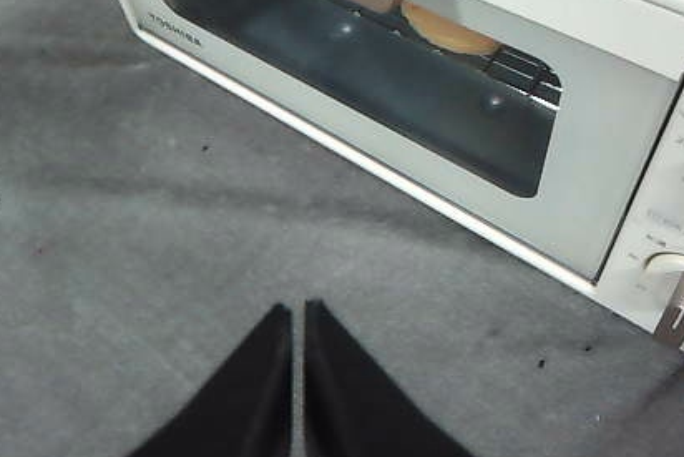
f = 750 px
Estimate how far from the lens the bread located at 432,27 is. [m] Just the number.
0.286

